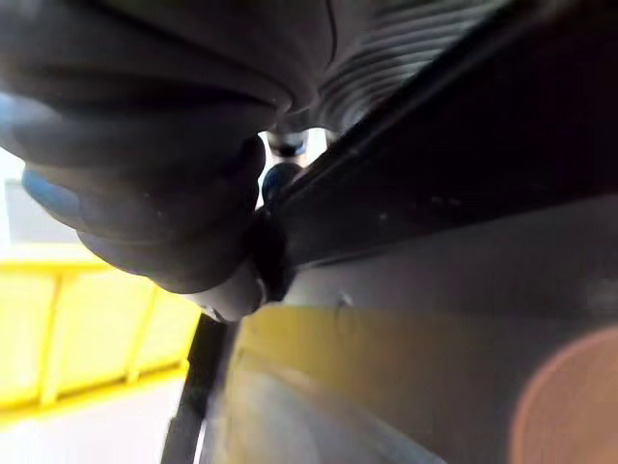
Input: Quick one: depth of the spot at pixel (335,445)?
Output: Depth: 10 cm.
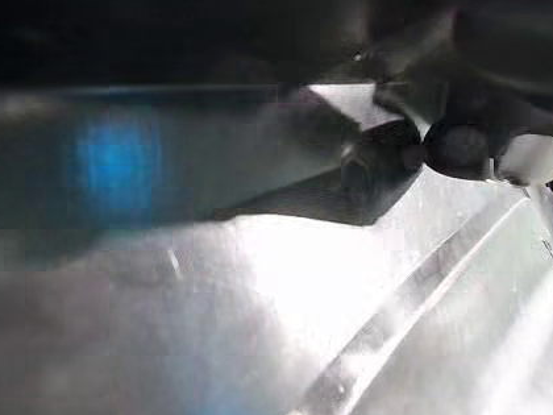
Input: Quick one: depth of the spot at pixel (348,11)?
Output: Depth: 10 cm.
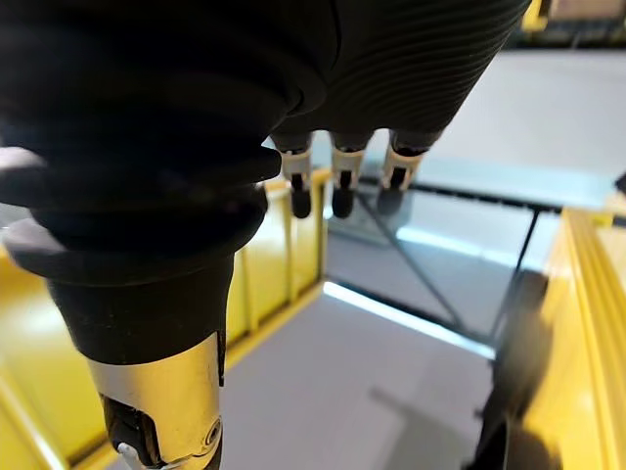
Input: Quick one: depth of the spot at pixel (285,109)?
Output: Depth: 7 cm.
